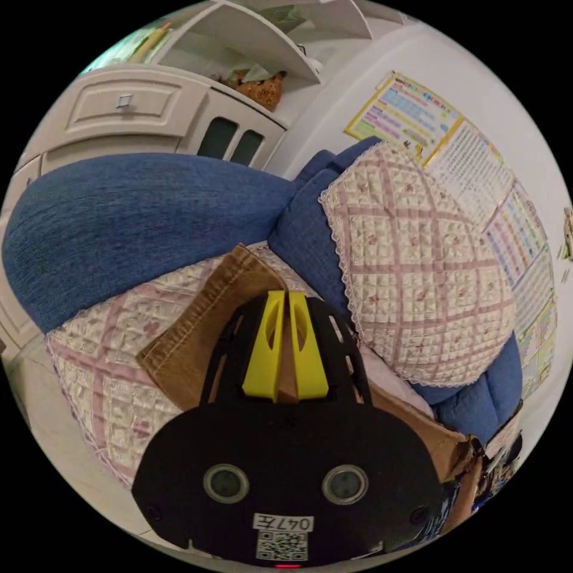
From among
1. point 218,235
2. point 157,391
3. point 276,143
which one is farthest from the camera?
point 276,143

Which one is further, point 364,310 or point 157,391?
point 364,310

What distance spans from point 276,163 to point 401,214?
1.187 meters

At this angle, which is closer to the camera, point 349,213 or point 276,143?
point 349,213

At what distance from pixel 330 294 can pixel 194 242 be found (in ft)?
2.036

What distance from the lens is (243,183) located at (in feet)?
1.887

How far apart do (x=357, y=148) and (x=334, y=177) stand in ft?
0.882

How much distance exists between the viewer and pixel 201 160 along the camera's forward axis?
0.431 m

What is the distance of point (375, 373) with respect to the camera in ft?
2.285

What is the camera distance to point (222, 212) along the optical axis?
19.58 inches

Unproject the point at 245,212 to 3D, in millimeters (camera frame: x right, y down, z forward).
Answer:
(-168, -306, 586)

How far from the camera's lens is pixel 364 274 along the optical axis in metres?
0.689

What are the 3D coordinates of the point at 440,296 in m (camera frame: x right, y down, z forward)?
(0.698, 0.016, 0.591)

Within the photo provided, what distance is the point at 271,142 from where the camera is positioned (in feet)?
3.276

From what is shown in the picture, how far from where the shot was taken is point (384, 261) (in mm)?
656

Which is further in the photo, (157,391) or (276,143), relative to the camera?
(276,143)

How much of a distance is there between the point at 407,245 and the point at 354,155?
0.526 metres

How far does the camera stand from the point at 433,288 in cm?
60.2

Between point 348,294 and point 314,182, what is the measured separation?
1.871 feet

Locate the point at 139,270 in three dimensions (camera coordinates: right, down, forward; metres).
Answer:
(-0.440, -0.067, 0.375)

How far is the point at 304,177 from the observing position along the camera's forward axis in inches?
40.36

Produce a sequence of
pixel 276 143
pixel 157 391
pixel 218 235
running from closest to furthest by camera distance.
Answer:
pixel 157 391
pixel 218 235
pixel 276 143

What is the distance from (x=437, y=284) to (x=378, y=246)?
341 millimetres
